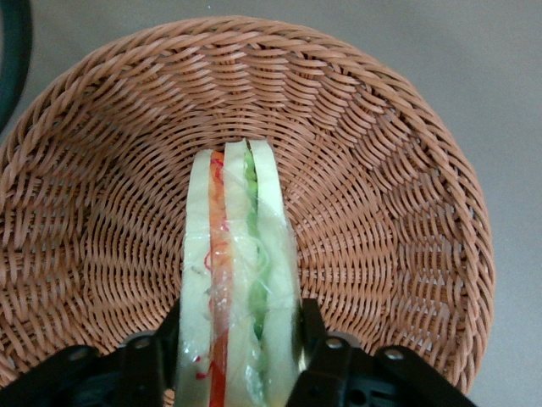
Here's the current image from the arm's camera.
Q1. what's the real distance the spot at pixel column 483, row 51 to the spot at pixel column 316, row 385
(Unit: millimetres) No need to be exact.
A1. Approximately 249 millimeters

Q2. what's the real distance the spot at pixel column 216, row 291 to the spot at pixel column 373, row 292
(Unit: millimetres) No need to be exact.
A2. Approximately 126 millimeters

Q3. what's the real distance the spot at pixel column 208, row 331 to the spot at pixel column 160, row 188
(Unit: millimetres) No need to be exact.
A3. Approximately 121 millimeters

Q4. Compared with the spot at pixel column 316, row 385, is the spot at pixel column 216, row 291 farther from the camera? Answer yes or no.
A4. Yes

